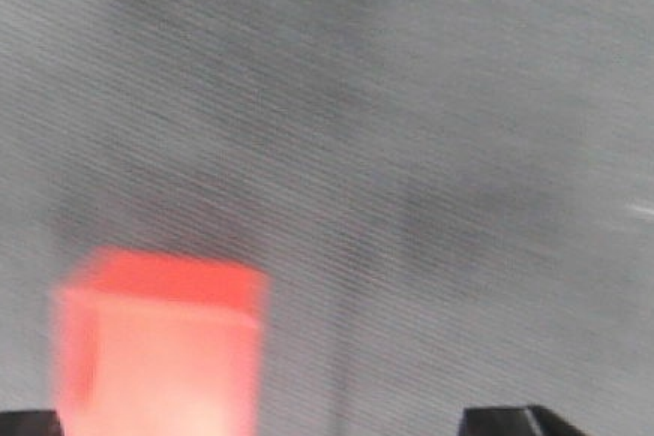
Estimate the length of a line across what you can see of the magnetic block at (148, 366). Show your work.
Physical size ~ 4.4 cm
Opposite edges: (58, 361), (257, 374)
Size in the image = sqrt((257 - 58)**2 + (374 - 361)**2) = 199 px
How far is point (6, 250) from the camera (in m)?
0.16
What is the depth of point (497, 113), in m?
0.15
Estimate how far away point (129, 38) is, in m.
0.15
